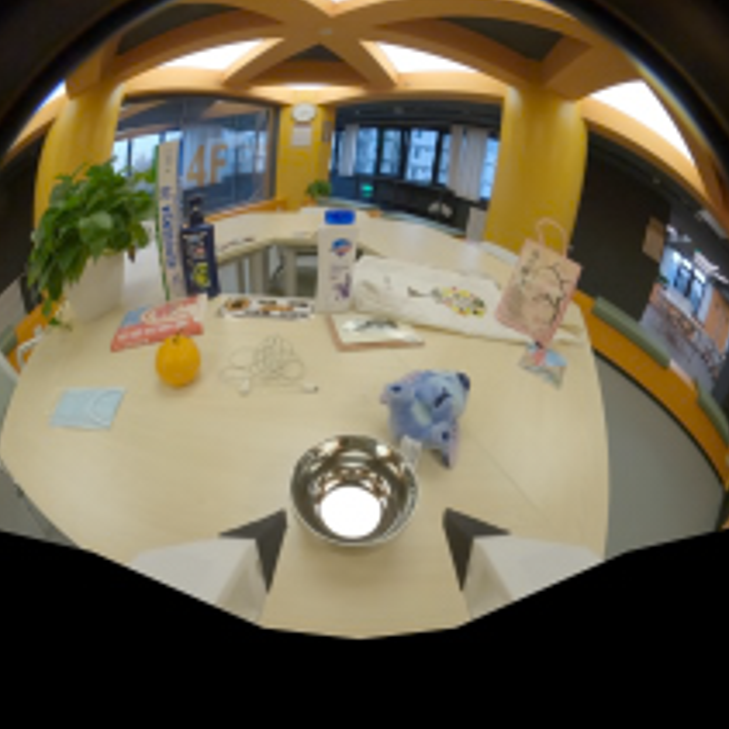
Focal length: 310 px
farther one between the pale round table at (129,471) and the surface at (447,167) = surface at (447,167)
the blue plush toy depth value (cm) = 32.6
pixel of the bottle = (336,257)
